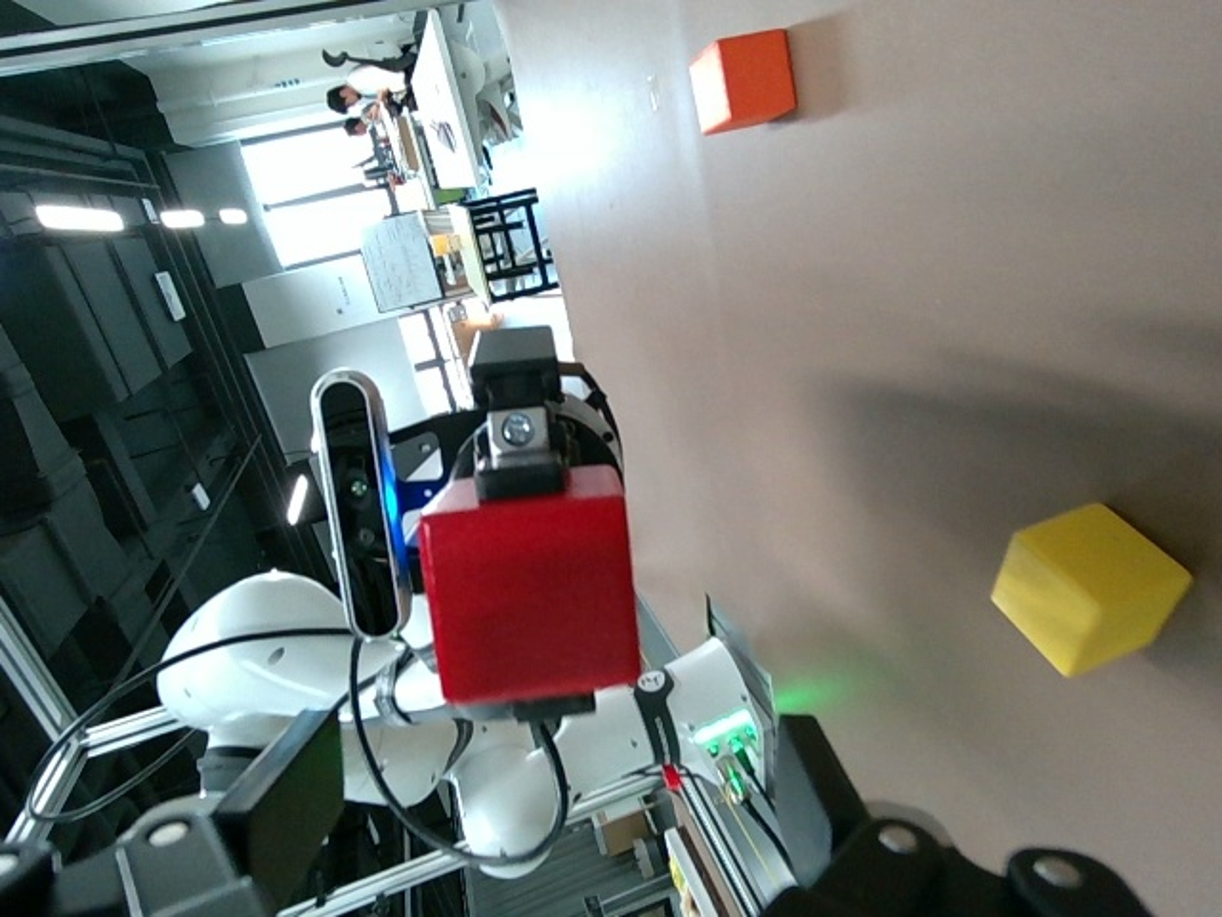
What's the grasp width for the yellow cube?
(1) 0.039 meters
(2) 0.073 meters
2

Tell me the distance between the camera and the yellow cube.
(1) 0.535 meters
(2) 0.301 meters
2

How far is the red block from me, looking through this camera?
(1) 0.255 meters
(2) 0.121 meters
1

